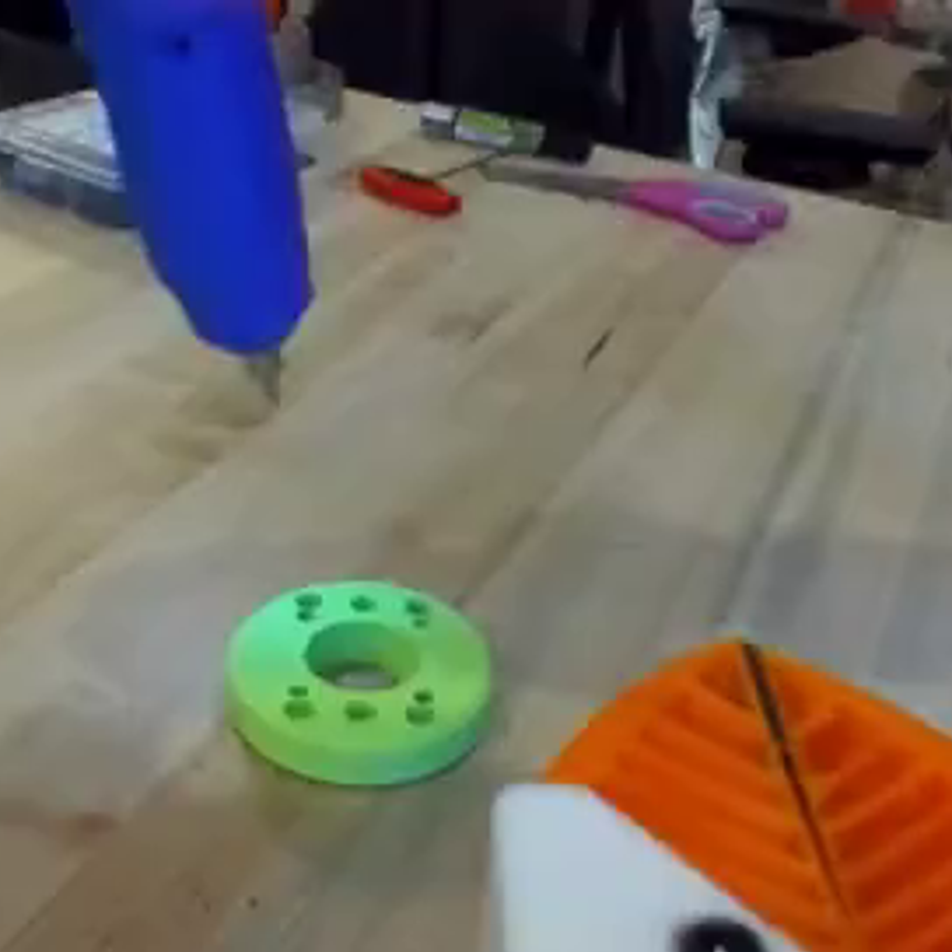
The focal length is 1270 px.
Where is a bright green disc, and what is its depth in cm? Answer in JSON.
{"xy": [358, 659], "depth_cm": 44.0}
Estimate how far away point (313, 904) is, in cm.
36.3
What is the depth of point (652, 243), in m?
0.815
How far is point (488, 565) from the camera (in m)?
0.510
